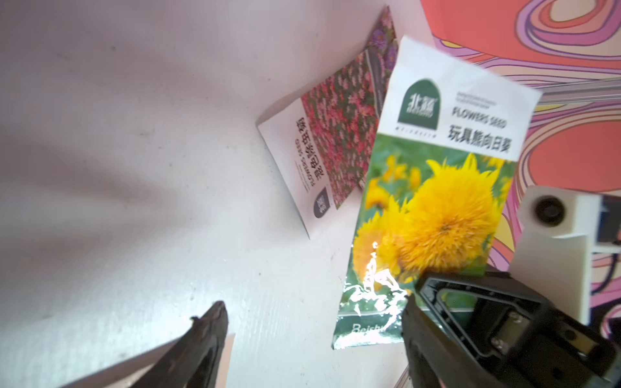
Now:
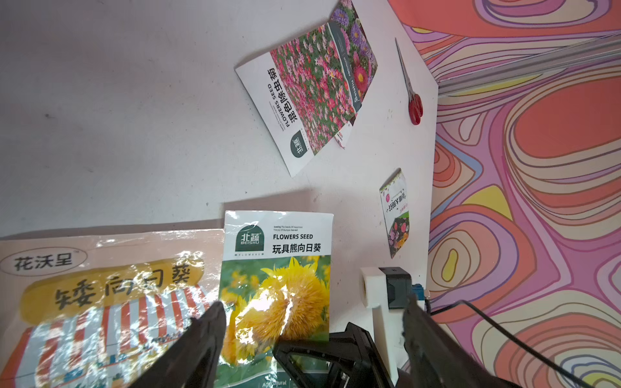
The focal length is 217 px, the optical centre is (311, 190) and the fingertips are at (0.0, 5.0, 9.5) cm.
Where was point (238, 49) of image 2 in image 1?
[262, 96]
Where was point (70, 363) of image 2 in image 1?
out of view
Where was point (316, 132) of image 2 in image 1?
[341, 184]
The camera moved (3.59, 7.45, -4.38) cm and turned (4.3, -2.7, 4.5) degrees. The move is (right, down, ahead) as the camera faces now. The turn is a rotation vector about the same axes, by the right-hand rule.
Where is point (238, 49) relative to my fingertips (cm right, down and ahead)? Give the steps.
Match in image 1: (262, 96)
Lens distortion: small
Without the rotation = (262, 96) rotated by (-4.3, 2.7, -4.5) degrees = (268, 119)
Shift in y = 119 - 49 = 70 px
Pixels from centre = 119 - 190 = -71 px
Depth = (focal length * move down - pixels from centre * move ahead) / shift = (217 * 7.45 - (-71) * (-4.38)) / 70 = (1616.65 - 310.98) / 70 = 1305.67 / 70 = 18.7 cm
Right of the camera ≈ -6.3 cm
Down from the camera ≈ -11.4 cm
Offset = (right, down, depth) - fingertips = (-6.3, -11.4, 18.7) - (0.0, 5.0, 9.5) = (-6.3, -16.4, 9.2) cm
Between the fingers? no
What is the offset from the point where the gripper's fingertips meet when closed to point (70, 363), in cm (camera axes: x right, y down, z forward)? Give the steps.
Match in image 1: out of view, so can't triangulate
Depth by eye ≈ 12.6 cm
Right of the camera ≈ -14.0 cm
Down from the camera ≈ 9.4 cm
Offset = (right, down, depth) - fingertips = (-14.0, 9.4, 12.6) - (0.0, 5.0, 9.5) = (-14.0, 4.4, 3.1) cm
Between the fingers? no
